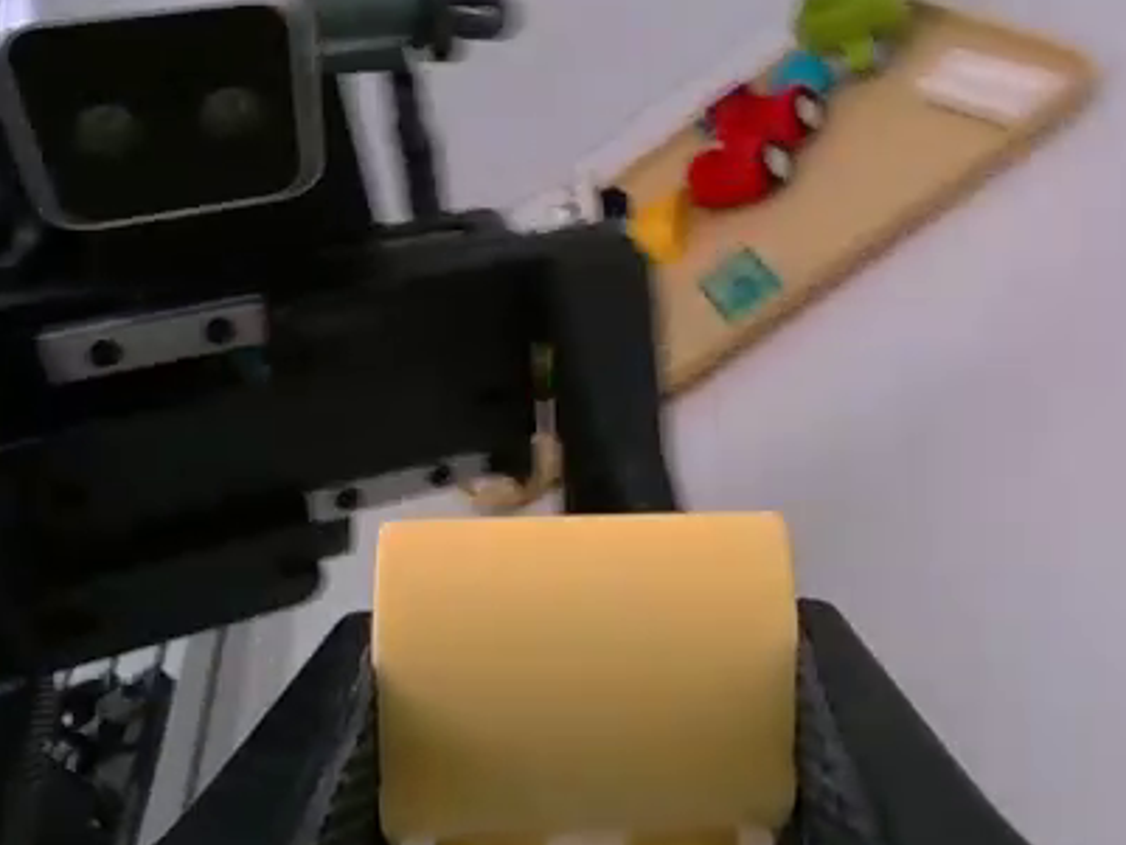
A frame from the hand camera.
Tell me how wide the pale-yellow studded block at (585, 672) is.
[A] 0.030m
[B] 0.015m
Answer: A
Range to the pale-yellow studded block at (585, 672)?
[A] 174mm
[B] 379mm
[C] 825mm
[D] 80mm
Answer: D
